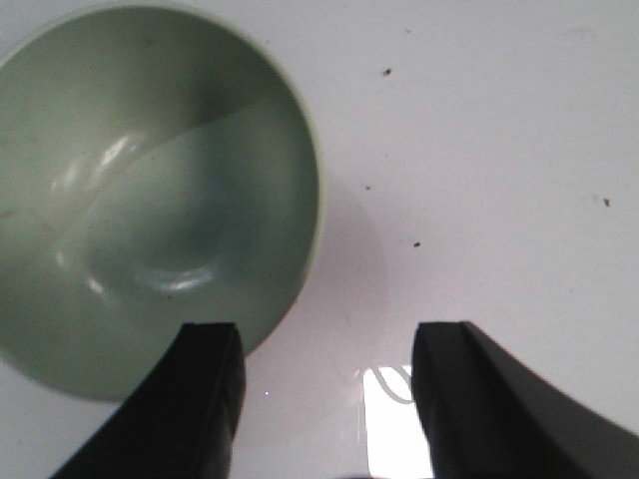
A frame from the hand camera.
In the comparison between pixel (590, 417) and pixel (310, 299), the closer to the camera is pixel (590, 417).
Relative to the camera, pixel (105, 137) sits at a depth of 8.9 inches.
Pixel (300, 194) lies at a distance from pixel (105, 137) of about 3.8 inches.
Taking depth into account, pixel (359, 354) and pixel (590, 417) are 6.0 inches apart.
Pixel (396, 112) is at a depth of 9.2 inches.
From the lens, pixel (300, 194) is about 8.1 inches away.
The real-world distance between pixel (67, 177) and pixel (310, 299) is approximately 4.8 inches.
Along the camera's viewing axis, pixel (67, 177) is 8.8 inches out.
